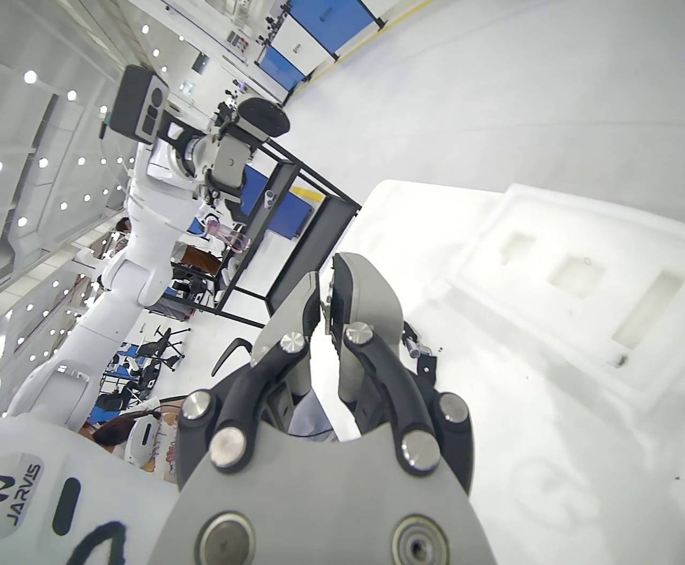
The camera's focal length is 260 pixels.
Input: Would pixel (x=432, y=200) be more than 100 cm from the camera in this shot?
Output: no
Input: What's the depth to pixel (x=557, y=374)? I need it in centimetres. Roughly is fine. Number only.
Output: 32
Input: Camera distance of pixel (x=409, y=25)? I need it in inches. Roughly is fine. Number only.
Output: 102
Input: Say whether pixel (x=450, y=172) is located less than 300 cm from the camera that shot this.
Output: yes
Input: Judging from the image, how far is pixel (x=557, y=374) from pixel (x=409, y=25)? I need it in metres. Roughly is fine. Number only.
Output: 3.62
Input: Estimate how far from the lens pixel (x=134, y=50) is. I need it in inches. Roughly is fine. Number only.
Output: 185
